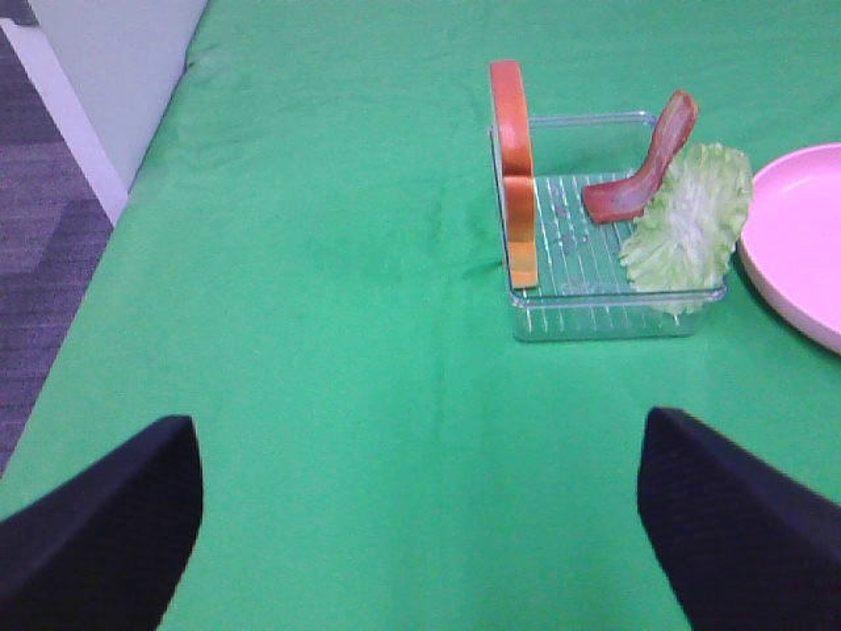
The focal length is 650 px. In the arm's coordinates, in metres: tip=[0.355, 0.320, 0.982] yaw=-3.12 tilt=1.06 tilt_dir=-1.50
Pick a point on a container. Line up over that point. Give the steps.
Container: at (582, 299)
Going straight down, the gripper lands: below the picture
Offset right in the picture ~ 0.092 m
Offset up in the picture ~ 0.199 m
Picture right, in the arm's axes = (cos(yaw), sin(yaw)) = (cos(-3.12), sin(-3.12)) = (-1.000, -0.022)
Picture up, in the arm's axes = (-sin(yaw), cos(yaw)) = (0.022, -1.000)
Move = offset right * picture right + offset up * picture up = 0.092 * (-1.000, -0.022) + 0.199 * (0.022, -1.000) = (-0.088, -0.201) m
Target = tip + move = (0.355, 0.320) + (-0.088, -0.201) = (0.267, 0.119) m
Length of the move = sqrt((-0.088)**2 + (-0.201)**2) = 0.219 m
Lined up before moving (within 0.02 m)? 0.219 >= 0.02, so no
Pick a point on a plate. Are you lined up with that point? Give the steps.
Plate: at (790, 243)
Going straight down, the gripper lands: below the picture
Offset right in the picture ~ 0.257 m
Offset up in the picture ~ 0.273 m
Picture right, in the arm's axes = (cos(yaw), sin(yaw)) = (cos(-3.12), sin(-3.12)) = (-1.000, -0.022)
Picture up, in the arm's axes = (-sin(yaw), cos(yaw)) = (0.022, -1.000)
Move = offset right * picture right + offset up * picture up = 0.257 * (-1.000, -0.022) + 0.273 * (0.022, -1.000) = (-0.251, -0.279) m
Target = tip + move = (0.355, 0.320) + (-0.251, -0.279) = (0.104, 0.041) m
Length of the move = sqrt((-0.251)**2 + (-0.279)**2) = 0.375 m
Lined up (within 0.02 m)? 0.375 >= 0.02, so no
